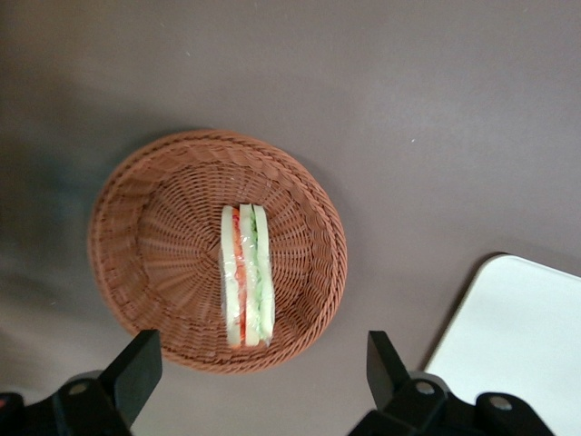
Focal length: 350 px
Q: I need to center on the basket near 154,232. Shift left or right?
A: Left
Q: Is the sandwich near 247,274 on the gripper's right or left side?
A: Left
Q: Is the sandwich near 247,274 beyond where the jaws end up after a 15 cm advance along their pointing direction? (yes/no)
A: Yes
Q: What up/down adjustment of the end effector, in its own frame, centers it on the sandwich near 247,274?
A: 3.3 cm down
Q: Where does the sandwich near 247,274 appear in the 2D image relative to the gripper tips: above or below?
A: Above
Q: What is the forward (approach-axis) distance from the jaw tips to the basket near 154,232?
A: 27.2 cm
